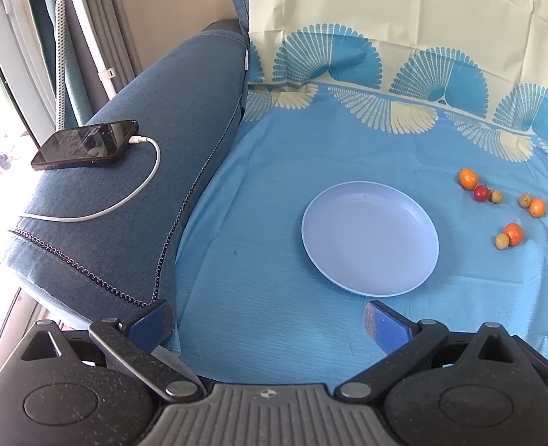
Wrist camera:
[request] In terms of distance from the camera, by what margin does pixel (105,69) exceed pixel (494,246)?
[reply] 24.8 centimeters
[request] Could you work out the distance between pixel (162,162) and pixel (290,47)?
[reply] 42.8 centimeters
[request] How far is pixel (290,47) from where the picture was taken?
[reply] 58.1 centimeters
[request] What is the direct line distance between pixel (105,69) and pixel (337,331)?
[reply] 81.8 centimeters
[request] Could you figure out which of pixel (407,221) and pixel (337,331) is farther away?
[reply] Pixel (407,221)
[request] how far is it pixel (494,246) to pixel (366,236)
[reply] 23.1 centimeters
